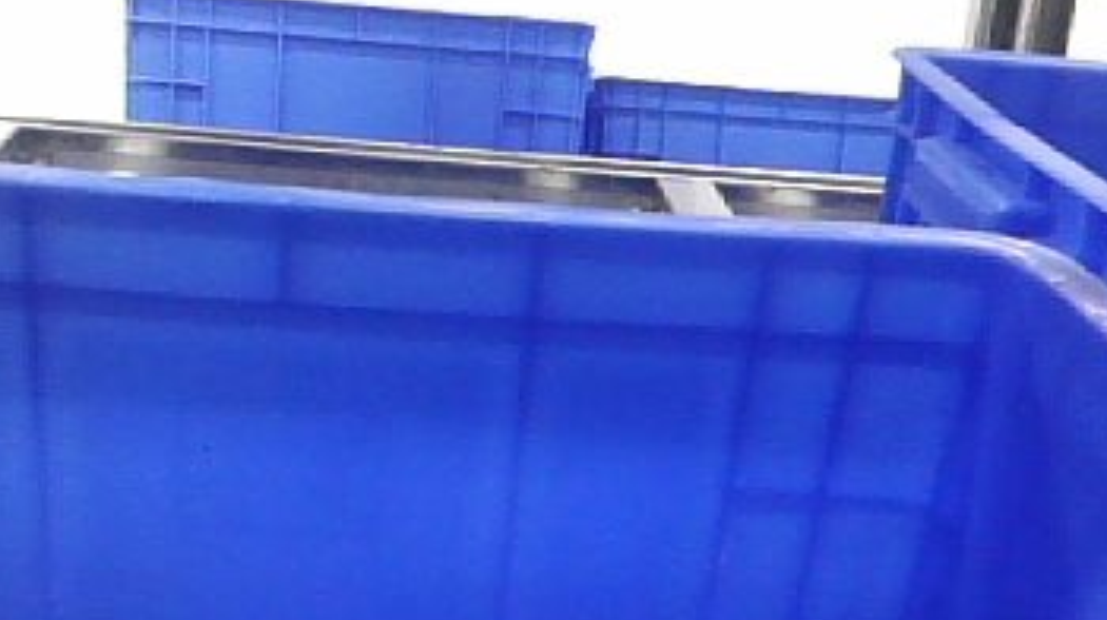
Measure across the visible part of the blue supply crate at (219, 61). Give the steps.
True size ≈ 42.2 cm
Edge pixels: (132, 53), (586, 91)
Size in the image = √((586 - 132)² + (91 - 53)²) = 456 px
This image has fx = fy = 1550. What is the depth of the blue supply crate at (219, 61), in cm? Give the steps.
Depth = focal length · true size / size in the image = 1550 · 42.2 / 456 = 143.4 cm
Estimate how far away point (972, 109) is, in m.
0.630
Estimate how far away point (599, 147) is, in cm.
178.8
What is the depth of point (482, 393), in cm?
44.6
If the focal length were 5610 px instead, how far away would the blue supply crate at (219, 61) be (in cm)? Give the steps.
Depth = focal length · true size / size in the image = 5610 · 42.2 / 456 = 519.2 cm
